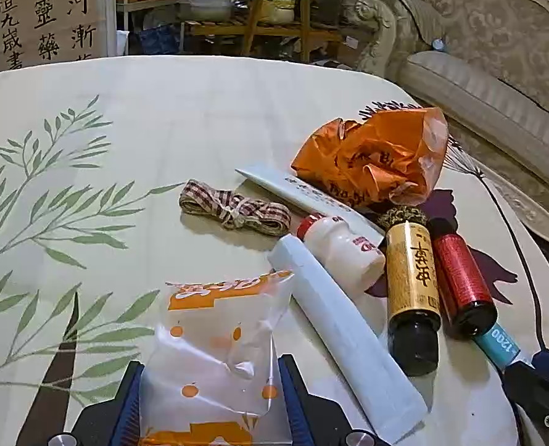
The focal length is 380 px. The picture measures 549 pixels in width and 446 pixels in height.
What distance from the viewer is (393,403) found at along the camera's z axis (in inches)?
4.95

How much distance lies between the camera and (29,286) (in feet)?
0.452

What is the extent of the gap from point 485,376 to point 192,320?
137 millimetres

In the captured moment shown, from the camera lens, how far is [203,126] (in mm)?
260

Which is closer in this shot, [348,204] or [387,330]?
[387,330]

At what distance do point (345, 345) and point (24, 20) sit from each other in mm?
947

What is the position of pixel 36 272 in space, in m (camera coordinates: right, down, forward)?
(-0.106, 0.020, 0.144)

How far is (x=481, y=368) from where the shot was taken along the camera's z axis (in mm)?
151

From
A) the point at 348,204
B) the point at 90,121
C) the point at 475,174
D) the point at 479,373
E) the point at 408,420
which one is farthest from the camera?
the point at 475,174

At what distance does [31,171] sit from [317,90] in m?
0.263

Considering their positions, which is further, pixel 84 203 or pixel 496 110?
pixel 496 110

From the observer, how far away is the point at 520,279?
0.202 m

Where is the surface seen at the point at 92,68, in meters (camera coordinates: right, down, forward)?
(-0.177, -0.165, 0.333)

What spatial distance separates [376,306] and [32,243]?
16.6 cm

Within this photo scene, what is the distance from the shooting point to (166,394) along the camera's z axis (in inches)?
4.07

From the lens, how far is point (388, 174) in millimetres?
189

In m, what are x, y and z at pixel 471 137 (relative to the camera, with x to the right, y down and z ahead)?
(0.813, -0.369, 1.376)

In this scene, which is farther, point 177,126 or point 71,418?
point 177,126

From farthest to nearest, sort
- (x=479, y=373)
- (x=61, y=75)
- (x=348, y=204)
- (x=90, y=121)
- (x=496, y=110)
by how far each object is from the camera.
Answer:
1. (x=496, y=110)
2. (x=61, y=75)
3. (x=90, y=121)
4. (x=348, y=204)
5. (x=479, y=373)

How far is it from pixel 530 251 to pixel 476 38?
1.959 m

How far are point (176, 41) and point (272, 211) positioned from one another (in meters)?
1.364

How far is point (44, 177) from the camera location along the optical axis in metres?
0.194

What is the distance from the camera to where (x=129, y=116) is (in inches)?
10.25
